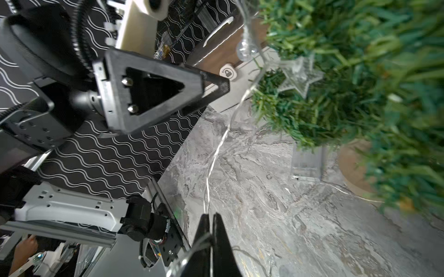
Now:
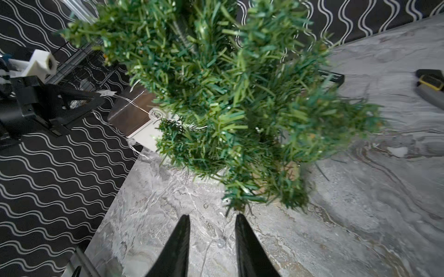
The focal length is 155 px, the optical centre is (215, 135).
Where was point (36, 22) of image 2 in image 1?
out of view
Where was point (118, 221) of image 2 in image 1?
[182, 167]
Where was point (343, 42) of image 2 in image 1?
out of view
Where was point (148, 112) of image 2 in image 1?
[219, 69]
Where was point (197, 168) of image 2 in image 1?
[303, 135]
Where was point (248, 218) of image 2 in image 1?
[324, 205]
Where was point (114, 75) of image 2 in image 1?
[189, 29]
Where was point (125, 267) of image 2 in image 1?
[187, 204]
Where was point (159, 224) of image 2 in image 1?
[218, 179]
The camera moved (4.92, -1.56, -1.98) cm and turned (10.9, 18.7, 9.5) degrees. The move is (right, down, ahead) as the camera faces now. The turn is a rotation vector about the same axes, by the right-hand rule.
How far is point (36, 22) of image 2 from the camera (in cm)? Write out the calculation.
Same point in image 1: out of view, so can't triangulate
Depth by eye ≈ 53.3 cm
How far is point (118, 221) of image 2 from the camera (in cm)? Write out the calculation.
Same point in image 1: (182, 167)
Lens distortion: small, but non-square pixels can throw off triangulation
Depth by eye ≈ 54.8 cm
